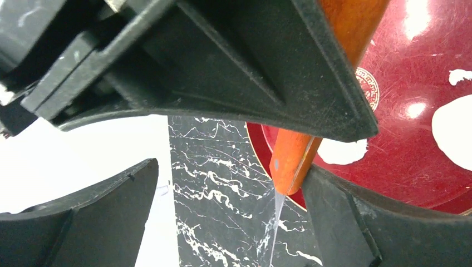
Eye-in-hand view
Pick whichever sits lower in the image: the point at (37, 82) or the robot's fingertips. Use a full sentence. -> In the image, the robot's fingertips appear lower than the point at (37, 82).
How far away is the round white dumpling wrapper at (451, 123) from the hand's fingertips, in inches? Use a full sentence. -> Measured from the fingertips, the round white dumpling wrapper at (451, 123) is 8.1 inches away.
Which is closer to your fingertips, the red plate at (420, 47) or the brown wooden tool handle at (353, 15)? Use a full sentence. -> Between the red plate at (420, 47) and the brown wooden tool handle at (353, 15), the end effector is closest to the brown wooden tool handle.
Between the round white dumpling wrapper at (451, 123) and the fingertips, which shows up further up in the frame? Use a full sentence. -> The round white dumpling wrapper at (451, 123) is further up in the frame.
